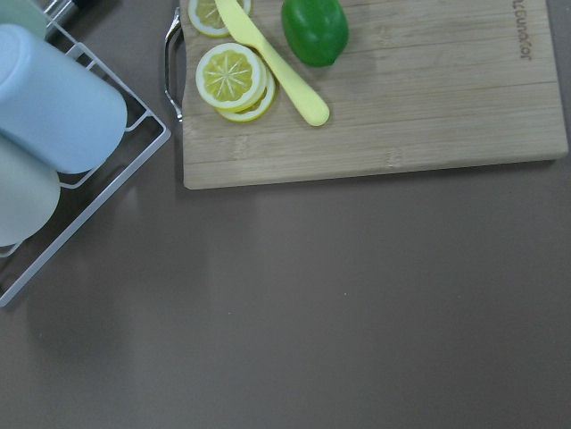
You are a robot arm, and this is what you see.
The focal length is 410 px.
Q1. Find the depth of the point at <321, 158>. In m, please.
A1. 0.365

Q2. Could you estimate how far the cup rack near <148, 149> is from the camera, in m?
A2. 0.384

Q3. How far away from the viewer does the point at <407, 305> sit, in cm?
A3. 35.7

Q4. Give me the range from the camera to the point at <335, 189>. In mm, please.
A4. 375

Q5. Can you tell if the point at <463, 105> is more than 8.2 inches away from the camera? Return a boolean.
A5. true

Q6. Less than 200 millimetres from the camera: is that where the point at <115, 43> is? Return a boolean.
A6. false

